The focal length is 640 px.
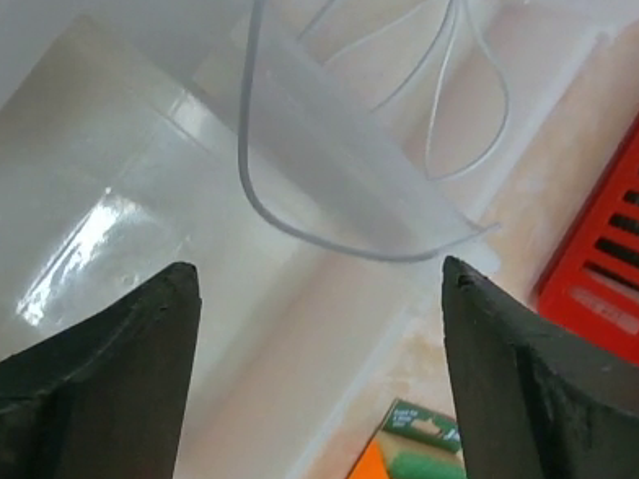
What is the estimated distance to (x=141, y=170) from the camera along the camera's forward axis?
19.4cm

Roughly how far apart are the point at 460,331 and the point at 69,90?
122 mm

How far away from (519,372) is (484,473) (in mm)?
30

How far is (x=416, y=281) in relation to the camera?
222mm

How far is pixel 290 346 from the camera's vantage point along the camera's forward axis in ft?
0.790

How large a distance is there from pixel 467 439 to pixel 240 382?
0.132 m

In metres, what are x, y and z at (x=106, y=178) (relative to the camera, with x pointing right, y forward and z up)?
(-0.064, 0.189, 0.018)

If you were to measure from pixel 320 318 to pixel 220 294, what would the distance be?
3.8 centimetres

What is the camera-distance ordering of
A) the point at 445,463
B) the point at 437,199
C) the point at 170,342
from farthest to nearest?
the point at 445,463
the point at 437,199
the point at 170,342

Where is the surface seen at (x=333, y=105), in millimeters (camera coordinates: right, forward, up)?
(3, 131, 28)

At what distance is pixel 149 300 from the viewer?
0.116 metres

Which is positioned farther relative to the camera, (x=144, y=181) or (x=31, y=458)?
(x=144, y=181)

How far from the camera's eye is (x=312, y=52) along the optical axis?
21.5cm

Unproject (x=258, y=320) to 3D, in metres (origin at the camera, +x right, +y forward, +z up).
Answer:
(-0.023, 0.241, -0.030)

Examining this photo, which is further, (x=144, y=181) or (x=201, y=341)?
(x=201, y=341)

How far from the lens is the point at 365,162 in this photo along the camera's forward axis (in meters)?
0.144

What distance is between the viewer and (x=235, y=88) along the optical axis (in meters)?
0.117

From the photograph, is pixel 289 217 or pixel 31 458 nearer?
pixel 31 458

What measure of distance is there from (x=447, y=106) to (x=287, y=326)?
10.5cm

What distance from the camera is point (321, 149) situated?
0.137 metres

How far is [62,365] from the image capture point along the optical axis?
86 mm

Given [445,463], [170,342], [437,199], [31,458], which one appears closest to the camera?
[31,458]

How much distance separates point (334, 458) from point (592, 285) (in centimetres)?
15.1
